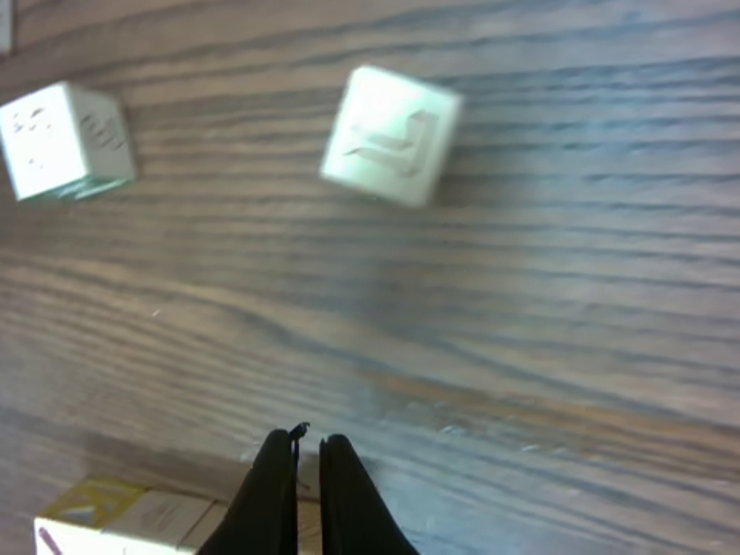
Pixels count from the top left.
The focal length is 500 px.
- Tell me how far into the scene the yellow-edged pale wooden cube @ (79, 509) sits, measured from the camera. Measure in cm. No need to be exact.
- About 18 cm.
- Tell me how far into the scene point (734, 80) sits, measured from the camera. Measure in cm. No need to be exact.
- About 14 cm.
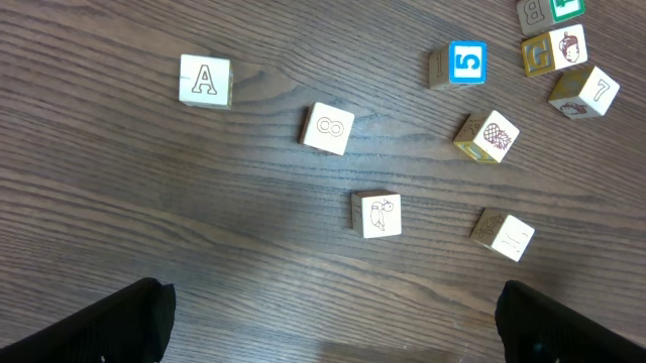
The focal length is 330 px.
- Tell me how far into the scene the owl cube @ (377, 214) sits, measured from the camera. Measure in cm. No need to be exact.
- About 24 cm.
- Tell me how far into the scene point (238, 125) sits, measured from the camera. Measure in cm. No need to be exact.
- About 24 cm.
